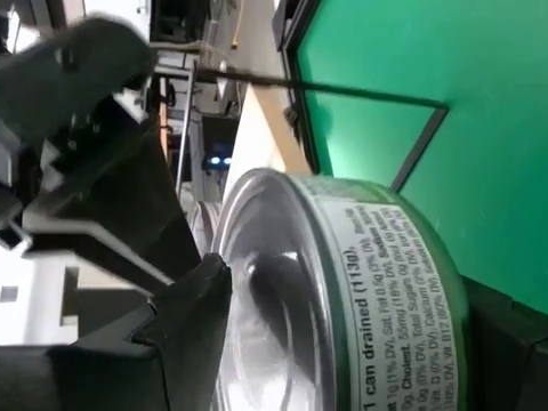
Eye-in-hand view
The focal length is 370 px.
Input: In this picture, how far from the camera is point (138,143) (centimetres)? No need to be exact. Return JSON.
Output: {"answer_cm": 14}
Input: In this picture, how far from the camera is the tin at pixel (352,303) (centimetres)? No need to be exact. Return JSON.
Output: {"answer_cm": 7}
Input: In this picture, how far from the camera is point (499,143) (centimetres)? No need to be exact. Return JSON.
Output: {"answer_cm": 23}
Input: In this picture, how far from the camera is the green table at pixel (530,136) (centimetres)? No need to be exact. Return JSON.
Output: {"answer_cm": 21}
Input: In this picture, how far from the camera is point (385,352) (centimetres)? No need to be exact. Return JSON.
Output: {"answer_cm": 6}
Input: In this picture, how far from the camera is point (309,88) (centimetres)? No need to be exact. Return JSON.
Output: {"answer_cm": 23}
